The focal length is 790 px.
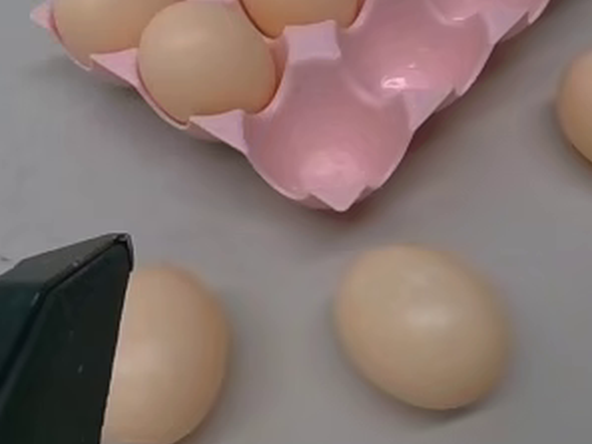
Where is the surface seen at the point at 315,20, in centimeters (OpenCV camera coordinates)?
(0.7, -6.6, 25.6)

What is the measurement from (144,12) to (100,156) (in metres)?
0.049

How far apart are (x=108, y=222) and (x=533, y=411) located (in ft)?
0.447

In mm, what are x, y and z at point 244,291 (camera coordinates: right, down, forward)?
(-15, 20, 228)

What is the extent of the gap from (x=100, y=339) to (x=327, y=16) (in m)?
0.187

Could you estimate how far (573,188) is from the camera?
0.808ft

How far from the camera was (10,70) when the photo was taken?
29.0cm

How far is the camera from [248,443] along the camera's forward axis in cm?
20.0

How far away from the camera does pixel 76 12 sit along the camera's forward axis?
24.8 cm

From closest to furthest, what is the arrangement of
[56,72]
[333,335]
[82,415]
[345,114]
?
[82,415] → [333,335] → [345,114] → [56,72]

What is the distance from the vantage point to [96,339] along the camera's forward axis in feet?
0.296

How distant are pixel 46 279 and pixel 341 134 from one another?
171mm

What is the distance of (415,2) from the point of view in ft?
0.866

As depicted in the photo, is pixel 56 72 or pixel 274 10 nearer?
pixel 274 10

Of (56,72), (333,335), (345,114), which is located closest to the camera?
(333,335)

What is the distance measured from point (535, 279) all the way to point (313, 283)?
0.064 meters

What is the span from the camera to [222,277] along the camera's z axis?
23.1cm

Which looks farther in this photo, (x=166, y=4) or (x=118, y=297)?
(x=166, y=4)

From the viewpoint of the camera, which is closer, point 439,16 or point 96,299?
point 96,299

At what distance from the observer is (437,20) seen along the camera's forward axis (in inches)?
10.42

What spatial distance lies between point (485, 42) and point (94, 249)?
7.22 inches

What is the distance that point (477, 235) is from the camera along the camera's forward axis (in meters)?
0.237

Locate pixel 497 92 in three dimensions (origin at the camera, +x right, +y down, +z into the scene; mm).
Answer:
(71, -46, 274)
